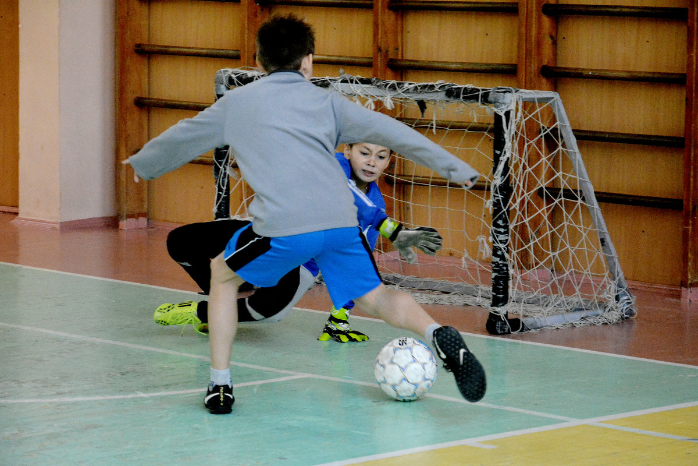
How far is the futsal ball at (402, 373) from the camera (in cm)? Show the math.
Edge pixels: (406, 337), (406, 401)
Actual span ≈ 26.4 cm
Span in the image = 401 − 337 = 64 px
Focal length ≈ 1940 px
Depth = focal length × actual span ÷ span in the image = 1940 × 26.4 ÷ 64 = 800.2 cm
